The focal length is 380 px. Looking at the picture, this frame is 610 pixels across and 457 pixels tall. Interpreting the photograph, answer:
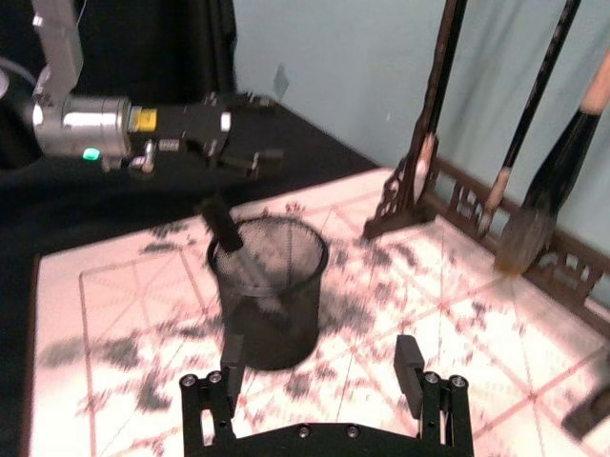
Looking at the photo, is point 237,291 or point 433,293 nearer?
point 237,291

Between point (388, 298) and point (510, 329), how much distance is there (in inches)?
4.47

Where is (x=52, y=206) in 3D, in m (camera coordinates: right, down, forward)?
(-0.332, -0.030, 0.495)

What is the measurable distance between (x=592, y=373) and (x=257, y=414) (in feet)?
0.911

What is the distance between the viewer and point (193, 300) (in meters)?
0.367

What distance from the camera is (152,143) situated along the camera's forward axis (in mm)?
365

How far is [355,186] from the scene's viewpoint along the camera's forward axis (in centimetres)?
55.2

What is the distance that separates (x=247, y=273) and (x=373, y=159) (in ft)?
1.364

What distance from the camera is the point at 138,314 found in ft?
1.150

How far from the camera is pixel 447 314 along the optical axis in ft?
1.177

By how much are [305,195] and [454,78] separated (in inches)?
9.48

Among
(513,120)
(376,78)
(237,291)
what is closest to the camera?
(237,291)

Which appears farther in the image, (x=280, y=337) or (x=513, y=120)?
(x=513, y=120)

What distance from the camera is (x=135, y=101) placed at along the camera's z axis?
91.5cm

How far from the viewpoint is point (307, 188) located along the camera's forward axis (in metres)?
0.545

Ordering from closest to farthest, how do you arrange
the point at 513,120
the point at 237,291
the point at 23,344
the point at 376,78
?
1. the point at 237,291
2. the point at 23,344
3. the point at 513,120
4. the point at 376,78

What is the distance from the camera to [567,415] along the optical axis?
0.271 meters

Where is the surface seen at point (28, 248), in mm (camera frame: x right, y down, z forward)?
(-314, 22, 425)

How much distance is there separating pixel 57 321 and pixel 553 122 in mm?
520

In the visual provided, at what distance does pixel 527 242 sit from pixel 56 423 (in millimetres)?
374

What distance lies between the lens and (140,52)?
87.3 cm

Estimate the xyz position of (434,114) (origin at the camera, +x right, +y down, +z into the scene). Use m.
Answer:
(0.127, -0.110, 0.361)

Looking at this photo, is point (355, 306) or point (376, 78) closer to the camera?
point (355, 306)
